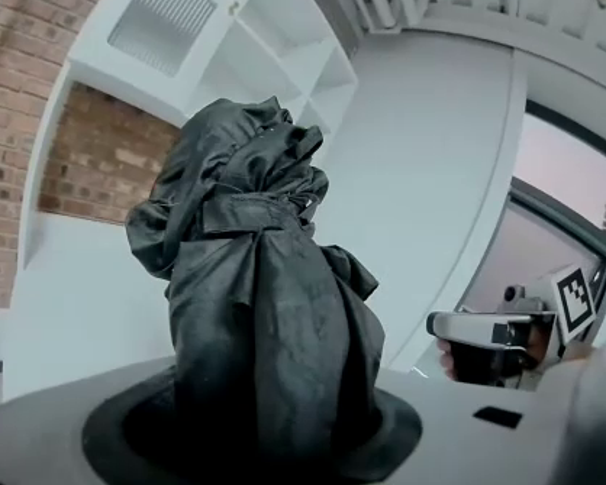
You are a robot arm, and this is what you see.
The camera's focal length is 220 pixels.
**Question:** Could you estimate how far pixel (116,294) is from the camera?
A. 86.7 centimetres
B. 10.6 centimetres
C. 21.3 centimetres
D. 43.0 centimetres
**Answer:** D

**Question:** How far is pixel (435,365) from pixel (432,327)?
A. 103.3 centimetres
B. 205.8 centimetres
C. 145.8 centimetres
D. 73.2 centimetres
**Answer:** C

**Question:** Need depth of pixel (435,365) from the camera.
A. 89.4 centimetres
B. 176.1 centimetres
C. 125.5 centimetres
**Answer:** C

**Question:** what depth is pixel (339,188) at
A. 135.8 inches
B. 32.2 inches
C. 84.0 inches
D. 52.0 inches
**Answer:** D

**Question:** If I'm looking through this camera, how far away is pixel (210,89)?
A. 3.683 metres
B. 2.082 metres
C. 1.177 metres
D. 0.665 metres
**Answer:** D

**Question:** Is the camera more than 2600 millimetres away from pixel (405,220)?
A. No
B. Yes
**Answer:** A

